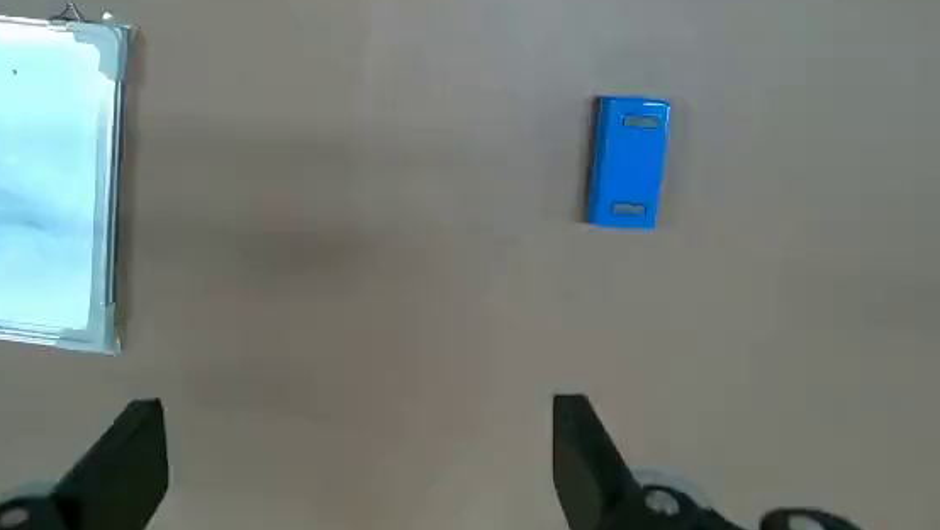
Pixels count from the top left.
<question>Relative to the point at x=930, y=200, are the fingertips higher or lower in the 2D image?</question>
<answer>The fingertips are lower in the 2D image.</answer>
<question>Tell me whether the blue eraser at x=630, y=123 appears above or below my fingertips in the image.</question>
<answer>In the image, the blue eraser at x=630, y=123 is above the fingertips.</answer>
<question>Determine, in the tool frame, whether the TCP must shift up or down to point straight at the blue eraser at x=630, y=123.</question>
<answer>It's up in the gripper's frame.</answer>
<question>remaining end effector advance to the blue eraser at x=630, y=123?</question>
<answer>It's 0.387 m.</answer>
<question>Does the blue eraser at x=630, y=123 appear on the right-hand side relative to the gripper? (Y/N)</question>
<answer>Y.</answer>
